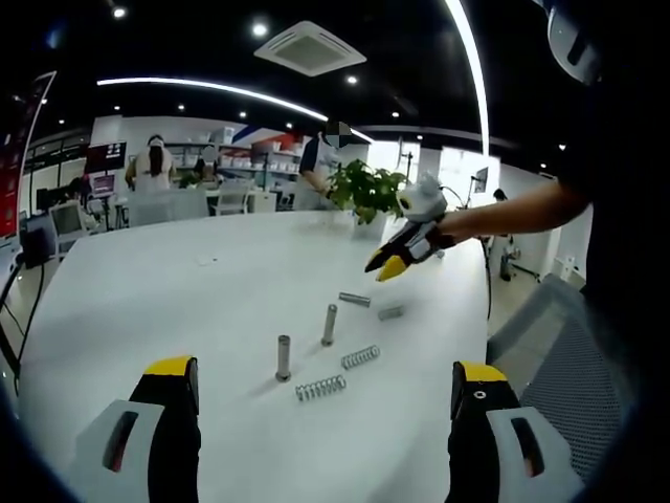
Of point (283, 349) and point (482, 149), the lower depth value goes to point (283, 349).
The depth of point (288, 329) is 299 mm.
The segment joining point (482, 149) and point (283, 349) has a length of 5690 mm.
distance from point (388, 370) to point (288, 329) is roughly 148 mm
Measured point to point, point (401, 93) and point (339, 389) are 4457 mm apart.
